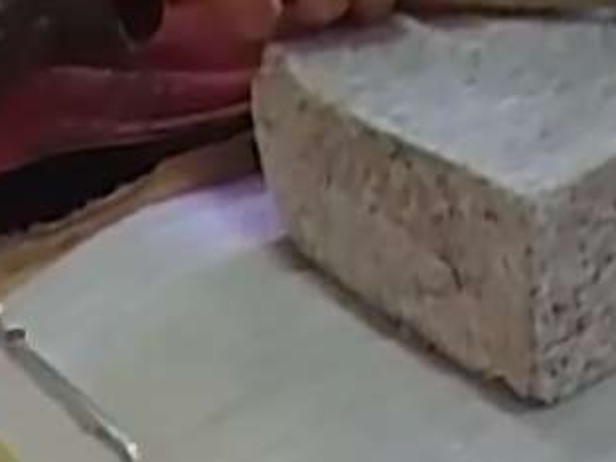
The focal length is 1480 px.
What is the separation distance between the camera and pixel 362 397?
460mm

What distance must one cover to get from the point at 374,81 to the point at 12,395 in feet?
0.51

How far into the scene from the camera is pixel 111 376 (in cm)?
47.6

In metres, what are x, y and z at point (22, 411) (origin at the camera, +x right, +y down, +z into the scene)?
(-0.091, 0.058, 0.477)

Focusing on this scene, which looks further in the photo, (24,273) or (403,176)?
(24,273)

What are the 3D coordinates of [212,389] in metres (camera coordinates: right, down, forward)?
(-0.030, 0.050, 0.464)

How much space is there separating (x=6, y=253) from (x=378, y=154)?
156 millimetres

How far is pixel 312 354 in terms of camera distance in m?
0.48

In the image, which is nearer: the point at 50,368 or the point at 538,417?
the point at 538,417

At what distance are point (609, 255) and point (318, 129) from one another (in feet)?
0.34

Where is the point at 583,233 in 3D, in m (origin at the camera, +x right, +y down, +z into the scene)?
(0.078, 0.001, 0.413)

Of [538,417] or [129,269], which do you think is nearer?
[538,417]

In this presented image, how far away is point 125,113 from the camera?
718 mm

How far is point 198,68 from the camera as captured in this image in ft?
2.30

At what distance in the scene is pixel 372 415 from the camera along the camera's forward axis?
0.45 m

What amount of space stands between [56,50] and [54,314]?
0.17 meters

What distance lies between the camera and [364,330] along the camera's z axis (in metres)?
0.48

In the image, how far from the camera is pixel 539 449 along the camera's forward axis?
1.384ft

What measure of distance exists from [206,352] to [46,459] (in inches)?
2.38

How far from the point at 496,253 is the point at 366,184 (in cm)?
5.5

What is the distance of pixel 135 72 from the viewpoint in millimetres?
692
